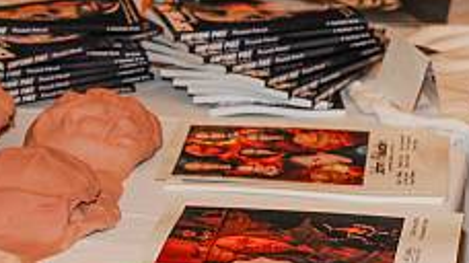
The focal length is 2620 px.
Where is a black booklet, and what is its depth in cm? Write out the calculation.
Position in the image: (251, 17)
Edge pixels: (161, 19), (361, 17)
Size in pixels = √((361 - 161)² + (19 - 17)²) = 200 px
Real size ≈ 22.5 cm
Depth = focal length × real size / size in pixels = 2620 × 22.5 / 200 = 294.8 cm
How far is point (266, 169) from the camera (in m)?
2.697
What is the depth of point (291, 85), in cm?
287.7
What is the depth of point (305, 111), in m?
2.884
